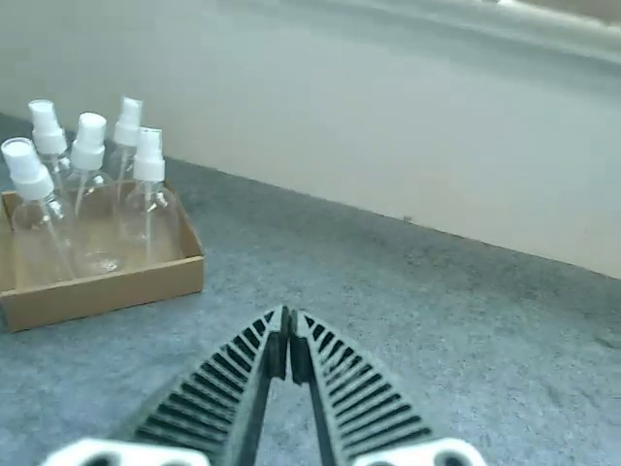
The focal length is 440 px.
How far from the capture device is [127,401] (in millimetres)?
310

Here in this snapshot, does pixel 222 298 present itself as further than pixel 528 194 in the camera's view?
No

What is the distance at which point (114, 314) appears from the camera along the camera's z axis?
1.219 ft

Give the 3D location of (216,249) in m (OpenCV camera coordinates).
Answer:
(-0.111, 0.016, 0.463)

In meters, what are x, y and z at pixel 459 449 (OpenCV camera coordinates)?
(0.024, 0.037, 0.076)

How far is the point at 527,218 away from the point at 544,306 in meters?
0.11

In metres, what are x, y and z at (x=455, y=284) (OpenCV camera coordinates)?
(0.144, 0.055, 0.472)

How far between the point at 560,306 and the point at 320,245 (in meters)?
0.27

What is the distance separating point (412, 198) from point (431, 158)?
5.7cm

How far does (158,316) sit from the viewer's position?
14.79 inches

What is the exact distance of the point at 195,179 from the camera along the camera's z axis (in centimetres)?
57.5

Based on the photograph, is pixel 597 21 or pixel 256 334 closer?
pixel 256 334

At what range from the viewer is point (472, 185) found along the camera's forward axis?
520mm

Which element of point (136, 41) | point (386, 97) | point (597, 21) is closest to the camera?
point (597, 21)

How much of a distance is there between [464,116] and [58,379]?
0.45 meters

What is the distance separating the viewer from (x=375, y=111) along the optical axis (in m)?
0.51

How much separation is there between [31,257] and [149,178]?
5.45 inches

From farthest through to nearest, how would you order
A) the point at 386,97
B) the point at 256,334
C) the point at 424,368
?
1. the point at 386,97
2. the point at 424,368
3. the point at 256,334

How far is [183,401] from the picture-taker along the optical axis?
0.09 meters

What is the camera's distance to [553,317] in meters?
0.45

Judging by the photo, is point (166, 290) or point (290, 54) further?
point (290, 54)

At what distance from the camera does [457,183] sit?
1.717 ft

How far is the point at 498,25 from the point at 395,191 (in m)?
0.21
